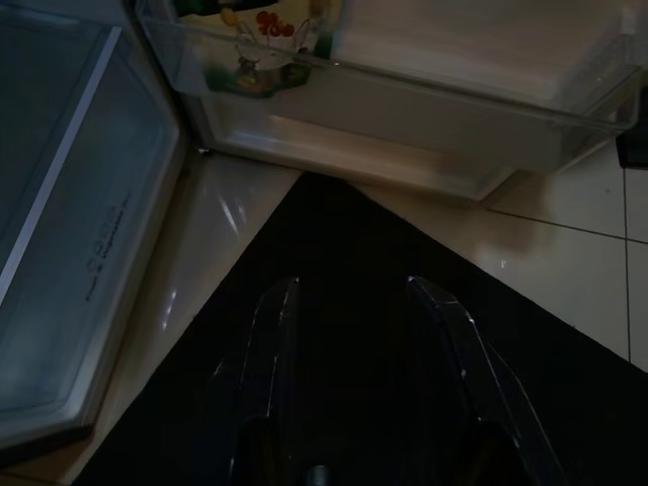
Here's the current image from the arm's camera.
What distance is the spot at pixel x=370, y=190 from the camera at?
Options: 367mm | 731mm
731mm

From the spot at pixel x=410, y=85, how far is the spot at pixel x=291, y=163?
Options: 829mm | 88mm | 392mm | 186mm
392mm

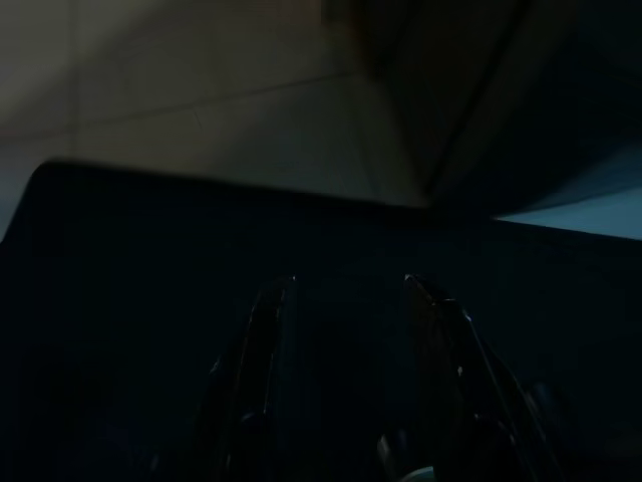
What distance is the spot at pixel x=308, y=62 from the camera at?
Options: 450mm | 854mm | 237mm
854mm

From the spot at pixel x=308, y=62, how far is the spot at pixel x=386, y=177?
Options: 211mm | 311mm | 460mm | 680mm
311mm

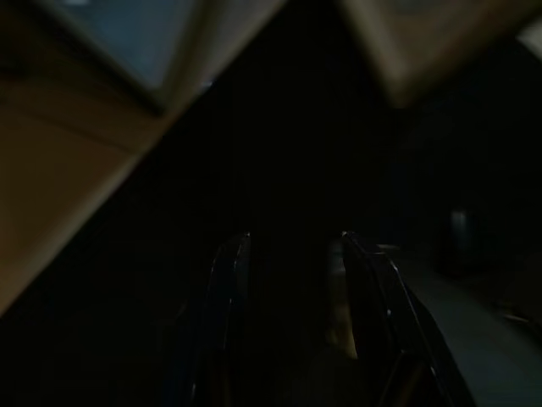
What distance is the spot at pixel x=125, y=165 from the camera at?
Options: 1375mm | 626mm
626mm

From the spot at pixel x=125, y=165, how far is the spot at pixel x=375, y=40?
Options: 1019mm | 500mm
500mm

